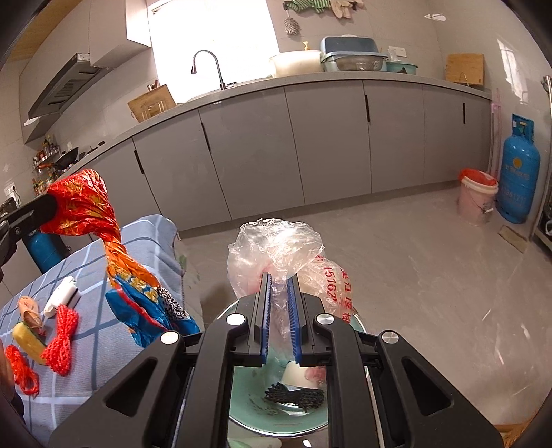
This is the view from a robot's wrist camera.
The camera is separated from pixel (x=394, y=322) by 0.587 m.
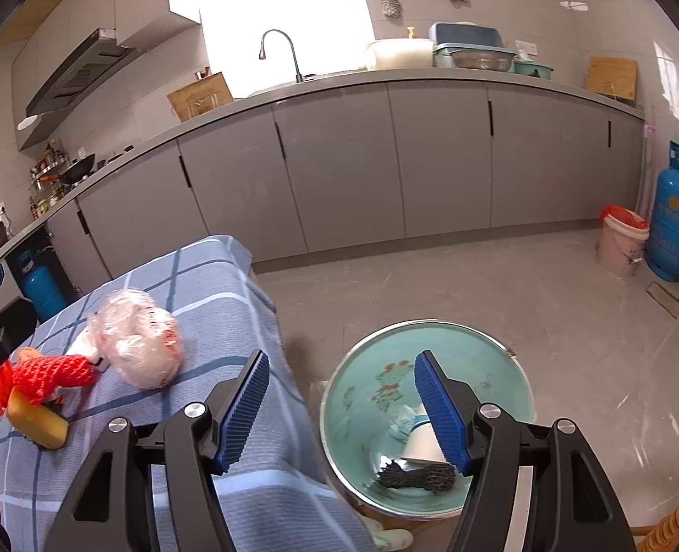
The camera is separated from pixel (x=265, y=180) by 1.054 m.
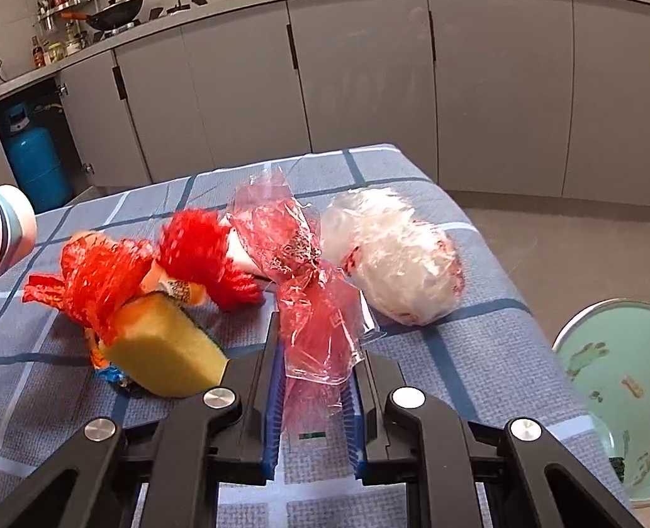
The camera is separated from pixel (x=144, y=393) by 0.232 m.
